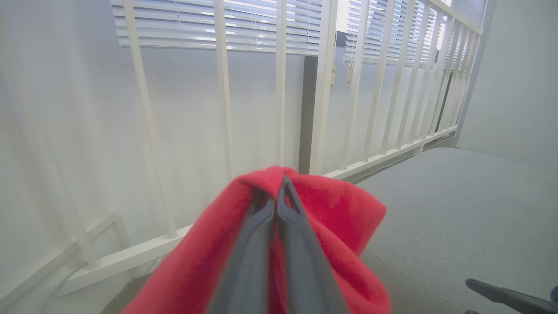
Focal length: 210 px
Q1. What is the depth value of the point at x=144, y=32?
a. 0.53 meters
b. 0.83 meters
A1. a

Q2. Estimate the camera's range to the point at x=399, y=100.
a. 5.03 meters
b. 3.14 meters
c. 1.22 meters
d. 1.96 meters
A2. c

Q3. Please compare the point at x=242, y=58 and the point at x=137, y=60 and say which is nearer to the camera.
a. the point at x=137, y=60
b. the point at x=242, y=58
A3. a

